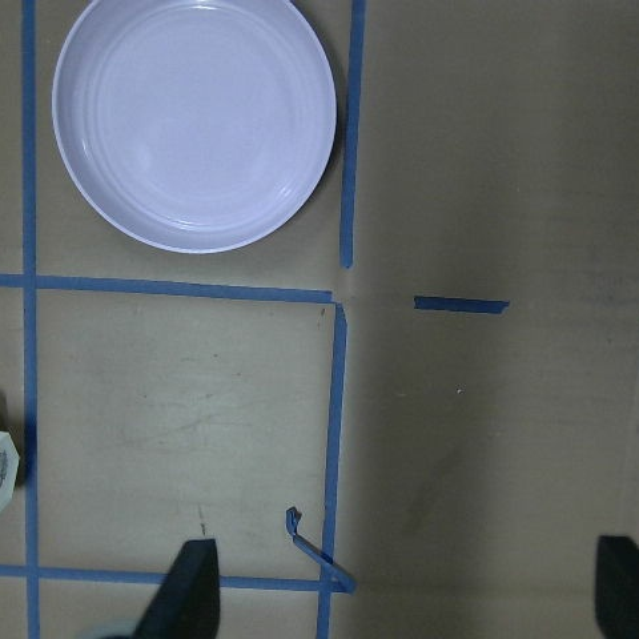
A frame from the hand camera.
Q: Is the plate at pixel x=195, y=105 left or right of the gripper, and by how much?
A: Left: 136 millimeters.
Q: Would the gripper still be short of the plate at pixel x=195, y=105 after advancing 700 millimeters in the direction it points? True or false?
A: False.
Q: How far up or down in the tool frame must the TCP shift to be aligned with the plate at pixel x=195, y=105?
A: Up: 185 millimeters.
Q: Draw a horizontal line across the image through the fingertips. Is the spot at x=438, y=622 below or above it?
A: Below.
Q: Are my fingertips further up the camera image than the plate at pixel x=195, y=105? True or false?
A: False.
